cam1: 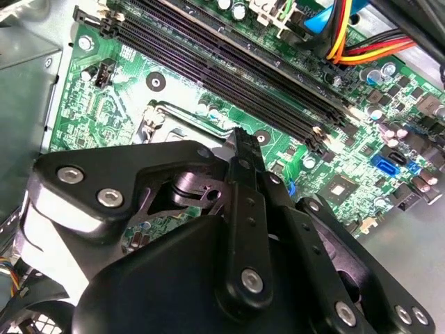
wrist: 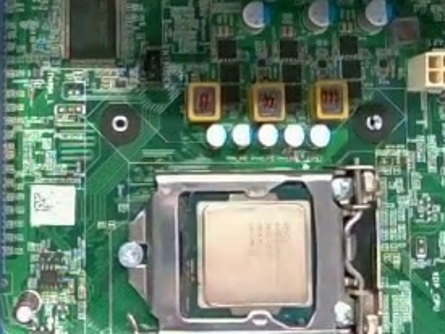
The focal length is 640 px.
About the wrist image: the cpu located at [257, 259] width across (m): 0.031
